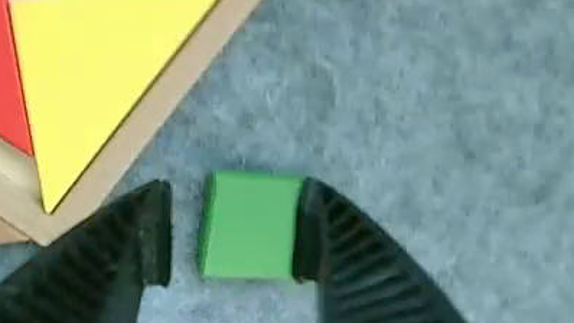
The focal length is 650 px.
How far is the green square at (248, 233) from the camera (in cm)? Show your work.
Physical size ≈ 3.6 cm
Endpoints: (244, 279), (255, 172)
Size in the image = √((255 - 244)² + (279 - 172)²) = 108 px
Depth = focal length × physical size / size in the image = 650 × 3.6 / 108 = 21.7 cm
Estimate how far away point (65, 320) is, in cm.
9.0
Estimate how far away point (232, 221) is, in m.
0.212
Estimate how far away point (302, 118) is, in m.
0.220
